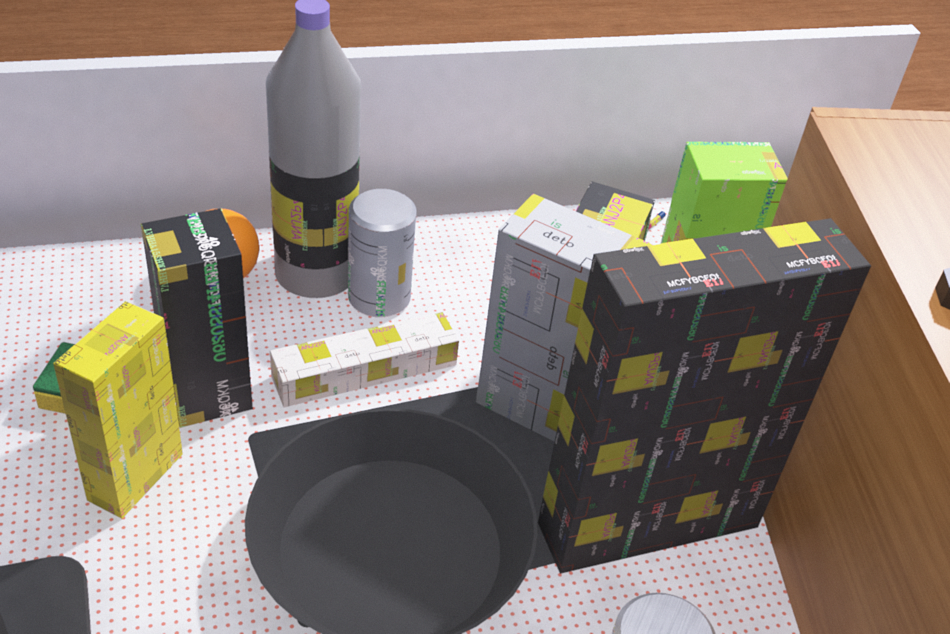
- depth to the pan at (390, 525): 97 centimeters
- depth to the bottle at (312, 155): 105 centimeters
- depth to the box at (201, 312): 95 centimeters
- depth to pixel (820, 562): 89 centimeters
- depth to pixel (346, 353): 107 centimeters
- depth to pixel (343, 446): 100 centimeters
